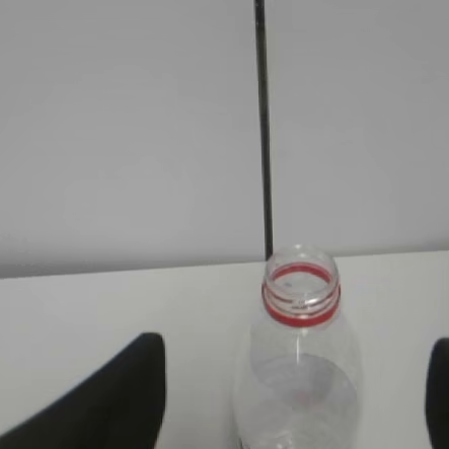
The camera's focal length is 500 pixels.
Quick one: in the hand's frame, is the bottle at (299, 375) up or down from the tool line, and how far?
5.5 centimetres down
